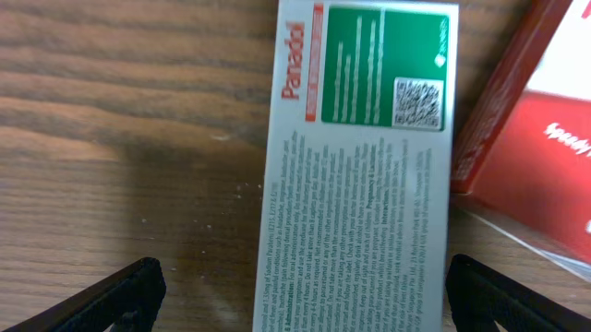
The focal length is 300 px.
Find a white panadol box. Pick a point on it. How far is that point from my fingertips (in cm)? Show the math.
Where the fingertips would meet: at (295, 273), depth ≈ 9.5 cm
White panadol box: at (354, 226), depth ≈ 8.1 cm
Ahead = object depth − fingertip depth = 8.1 − 9.5 = -1.4 cm
Right of the fingertips ≈ 1.6 cm
Down from the fingertips ≈ -1.8 cm
Distance = √(ahead² + right² + down²) = √((-1.4)² + 1.6² + (-1.8)²) = 2.8 cm
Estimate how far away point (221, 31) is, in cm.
11.1
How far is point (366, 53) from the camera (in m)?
0.083
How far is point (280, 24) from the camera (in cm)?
8.4
